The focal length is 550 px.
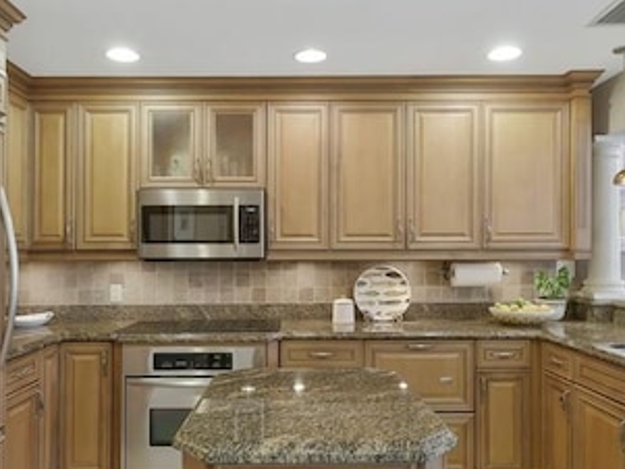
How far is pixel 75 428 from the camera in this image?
3.06 m

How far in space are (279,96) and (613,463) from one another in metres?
2.73

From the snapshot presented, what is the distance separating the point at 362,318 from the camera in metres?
3.78

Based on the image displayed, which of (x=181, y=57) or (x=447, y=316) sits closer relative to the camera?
(x=181, y=57)

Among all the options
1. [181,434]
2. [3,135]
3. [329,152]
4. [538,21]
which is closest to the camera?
[181,434]

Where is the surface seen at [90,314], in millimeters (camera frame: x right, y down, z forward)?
(-1560, 566, 3753)

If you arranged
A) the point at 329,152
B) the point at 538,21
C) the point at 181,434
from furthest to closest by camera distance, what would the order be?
the point at 329,152 → the point at 538,21 → the point at 181,434

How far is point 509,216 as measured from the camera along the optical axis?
364cm

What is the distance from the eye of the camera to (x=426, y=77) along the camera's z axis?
362cm

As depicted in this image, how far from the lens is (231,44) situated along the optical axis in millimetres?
3001

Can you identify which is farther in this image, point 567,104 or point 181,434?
point 567,104

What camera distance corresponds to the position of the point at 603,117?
3823mm

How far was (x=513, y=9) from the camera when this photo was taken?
8.62 feet

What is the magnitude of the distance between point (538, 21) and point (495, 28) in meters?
0.20

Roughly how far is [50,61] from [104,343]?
1.69 metres

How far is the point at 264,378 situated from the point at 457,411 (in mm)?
1756

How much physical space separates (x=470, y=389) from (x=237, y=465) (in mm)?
2318

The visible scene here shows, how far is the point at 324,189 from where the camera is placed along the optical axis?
3588 millimetres

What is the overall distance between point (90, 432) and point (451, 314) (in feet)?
8.12

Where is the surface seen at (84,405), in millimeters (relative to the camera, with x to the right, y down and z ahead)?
(-1319, 992, 3066)

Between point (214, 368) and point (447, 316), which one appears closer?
point (214, 368)

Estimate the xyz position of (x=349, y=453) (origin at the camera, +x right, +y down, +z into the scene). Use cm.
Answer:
(8, 50, 123)

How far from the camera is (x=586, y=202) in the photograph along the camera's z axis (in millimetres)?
3628
